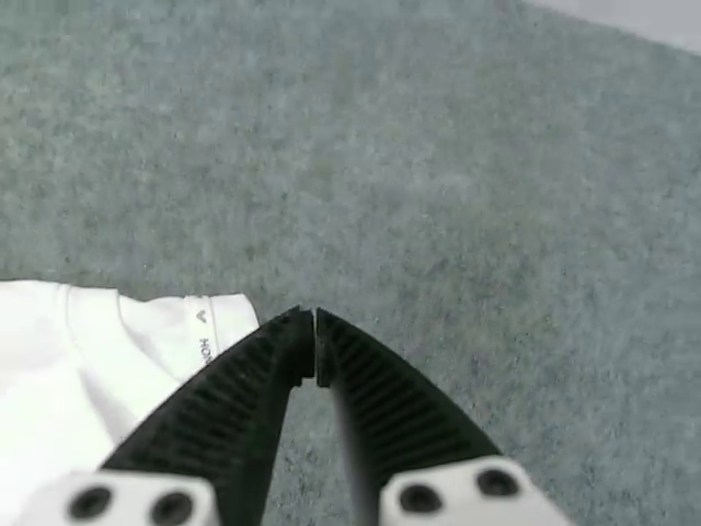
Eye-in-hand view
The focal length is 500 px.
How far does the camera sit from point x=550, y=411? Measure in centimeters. 28.0
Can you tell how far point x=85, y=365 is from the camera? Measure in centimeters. 21.2
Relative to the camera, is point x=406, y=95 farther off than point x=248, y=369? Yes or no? Yes
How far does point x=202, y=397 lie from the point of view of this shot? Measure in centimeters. 9.8
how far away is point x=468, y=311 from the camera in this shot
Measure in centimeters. 28.1
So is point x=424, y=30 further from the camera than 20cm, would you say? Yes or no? Yes
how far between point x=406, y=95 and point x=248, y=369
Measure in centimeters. 24.1
